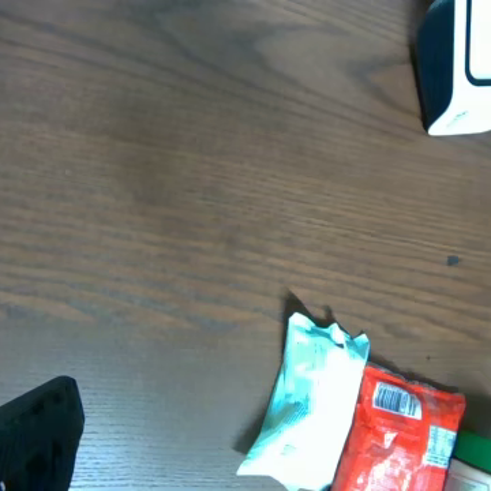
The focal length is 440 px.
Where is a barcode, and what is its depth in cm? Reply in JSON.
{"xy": [394, 400], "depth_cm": 36.6}
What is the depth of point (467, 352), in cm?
42.4
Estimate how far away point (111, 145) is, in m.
0.347
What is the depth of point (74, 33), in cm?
35.0
